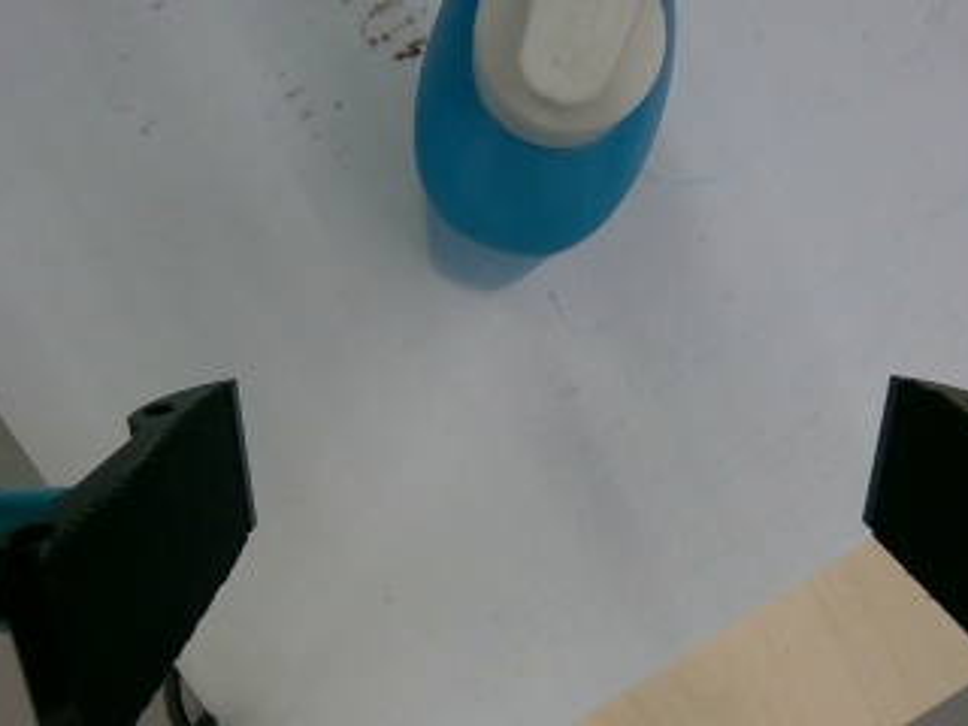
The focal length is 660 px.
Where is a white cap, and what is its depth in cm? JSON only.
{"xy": [570, 52], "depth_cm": 9.9}
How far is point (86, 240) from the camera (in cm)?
28.4
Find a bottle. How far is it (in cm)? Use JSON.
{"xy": [542, 89], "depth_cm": 10.1}
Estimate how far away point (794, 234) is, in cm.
31.1
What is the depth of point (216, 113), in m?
0.285
